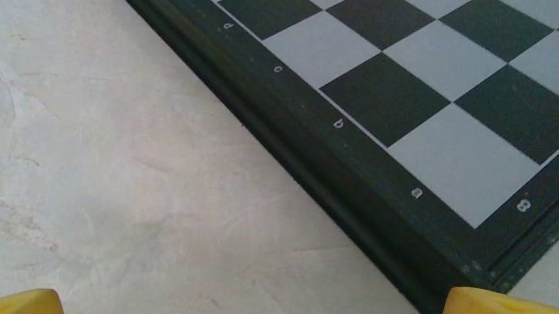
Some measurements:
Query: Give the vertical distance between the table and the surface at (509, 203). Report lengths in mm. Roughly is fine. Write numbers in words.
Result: Forty millimetres
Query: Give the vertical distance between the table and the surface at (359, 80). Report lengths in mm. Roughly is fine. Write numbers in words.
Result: Forty millimetres
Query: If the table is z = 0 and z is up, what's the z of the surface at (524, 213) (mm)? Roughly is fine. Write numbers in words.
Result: Forty millimetres
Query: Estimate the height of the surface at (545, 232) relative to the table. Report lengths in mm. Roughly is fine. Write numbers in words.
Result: Thirty-nine millimetres
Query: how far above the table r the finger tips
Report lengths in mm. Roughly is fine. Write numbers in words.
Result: Sixty-one millimetres
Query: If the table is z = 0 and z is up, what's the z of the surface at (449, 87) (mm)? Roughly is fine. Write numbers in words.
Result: Forty millimetres
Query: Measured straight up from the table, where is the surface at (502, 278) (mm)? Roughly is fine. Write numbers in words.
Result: Forty millimetres
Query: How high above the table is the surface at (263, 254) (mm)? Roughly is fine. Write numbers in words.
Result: Zero millimetres
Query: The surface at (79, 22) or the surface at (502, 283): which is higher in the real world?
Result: The surface at (502, 283)
